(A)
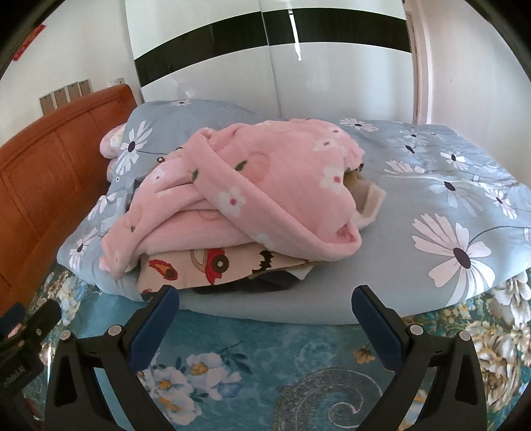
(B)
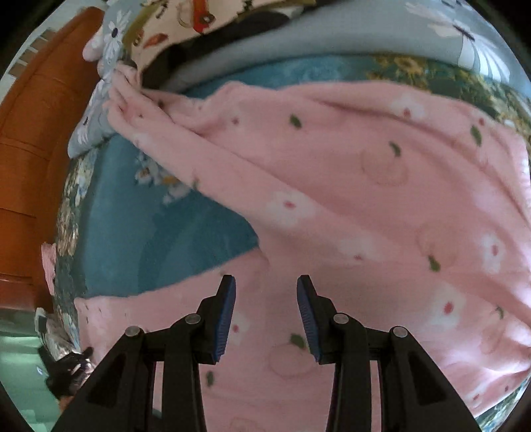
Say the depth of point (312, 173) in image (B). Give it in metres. 0.184 m
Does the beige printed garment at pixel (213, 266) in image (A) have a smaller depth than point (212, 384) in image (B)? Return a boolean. False
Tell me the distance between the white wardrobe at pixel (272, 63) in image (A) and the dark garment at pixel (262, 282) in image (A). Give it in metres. 1.568 m
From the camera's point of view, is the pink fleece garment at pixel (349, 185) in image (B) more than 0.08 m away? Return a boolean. True
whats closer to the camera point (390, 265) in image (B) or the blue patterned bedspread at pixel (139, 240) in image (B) Point (390, 265) in image (B)
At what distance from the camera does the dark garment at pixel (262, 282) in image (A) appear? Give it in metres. 0.304 m
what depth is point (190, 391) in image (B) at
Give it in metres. 0.043 m
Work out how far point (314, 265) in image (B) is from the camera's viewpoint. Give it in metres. 0.166 m
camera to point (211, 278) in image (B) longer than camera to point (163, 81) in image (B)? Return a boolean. False
